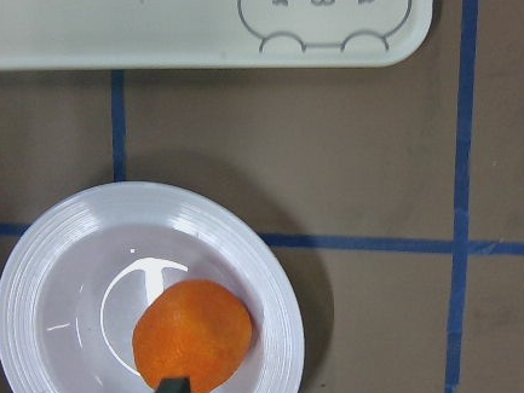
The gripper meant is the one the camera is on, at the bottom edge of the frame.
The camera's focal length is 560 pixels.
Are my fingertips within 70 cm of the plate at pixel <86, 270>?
Yes.

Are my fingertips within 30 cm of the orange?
Yes.

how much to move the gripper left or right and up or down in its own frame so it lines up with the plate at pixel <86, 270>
18.1 cm left; 3.1 cm down.

